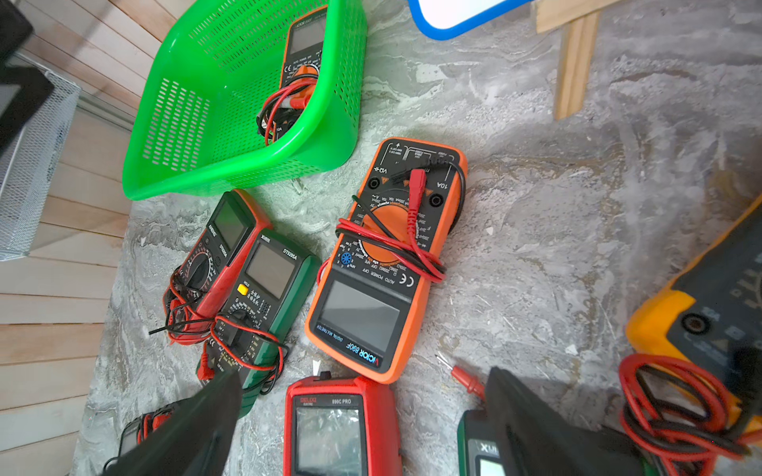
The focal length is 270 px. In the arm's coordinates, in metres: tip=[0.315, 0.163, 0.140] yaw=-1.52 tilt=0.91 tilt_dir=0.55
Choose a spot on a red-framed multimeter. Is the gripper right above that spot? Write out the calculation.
Red-framed multimeter: at (342, 428)
Spot straight below the gripper: (457, 353)
Offset right in the image ~ -0.068 m
Offset up in the image ~ -0.044 m
Image right, in the arm's axes = (cos(yaw), sin(yaw)) = (cos(-1.52), sin(-1.52)) = (0.051, -0.999)
Image up, in the arm's axes = (-sin(yaw), cos(yaw)) = (0.999, 0.051)
Move = offset right * image right + offset up * image up = -0.068 * (0.051, -0.999) + (-0.044) * (0.999, 0.051) = (-0.047, 0.066) m
New position = tip + move = (0.315, 0.163) + (-0.047, 0.066) = (0.268, 0.229) m
Length of the move = sqrt((-0.047)**2 + 0.066**2) = 0.081 m
Lined up (within 0.02 m)? 0.081 >= 0.02, so no
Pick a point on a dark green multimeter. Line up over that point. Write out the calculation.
Dark green multimeter: at (279, 273)
Spot straight below the gripper: (457, 353)
Offset right in the image ~ -0.166 m
Offset up in the image ~ 0.067 m
Image right, in the arm's axes = (cos(yaw), sin(yaw)) = (cos(-1.52), sin(-1.52)) = (0.051, -0.999)
Image up, in the arm's axes = (-sin(yaw), cos(yaw)) = (0.999, 0.051)
Move = offset right * image right + offset up * image up = -0.166 * (0.051, -0.999) + 0.067 * (0.999, 0.051) = (0.058, 0.169) m
New position = tip + move = (0.315, 0.163) + (0.058, 0.169) = (0.373, 0.332) m
Length of the move = sqrt(0.058**2 + 0.169**2) = 0.179 m
Lined up before the move (within 0.02 m)? 0.179 >= 0.02, so no
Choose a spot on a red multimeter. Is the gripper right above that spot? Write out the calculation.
Red multimeter: at (202, 281)
Spot straight below the gripper: (457, 353)
Offset right in the image ~ -0.295 m
Offset up in the image ~ 0.066 m
Image right, in the arm's axes = (cos(yaw), sin(yaw)) = (cos(-1.52), sin(-1.52)) = (0.051, -0.999)
Image up, in the arm's axes = (-sin(yaw), cos(yaw)) = (0.999, 0.051)
Move = offset right * image right + offset up * image up = -0.295 * (0.051, -0.999) + 0.066 * (0.999, 0.051) = (0.051, 0.298) m
New position = tip + move = (0.315, 0.163) + (0.051, 0.298) = (0.366, 0.461) m
Length of the move = sqrt(0.051**2 + 0.298**2) = 0.302 m
Lined up (within 0.02 m)? 0.302 >= 0.02, so no
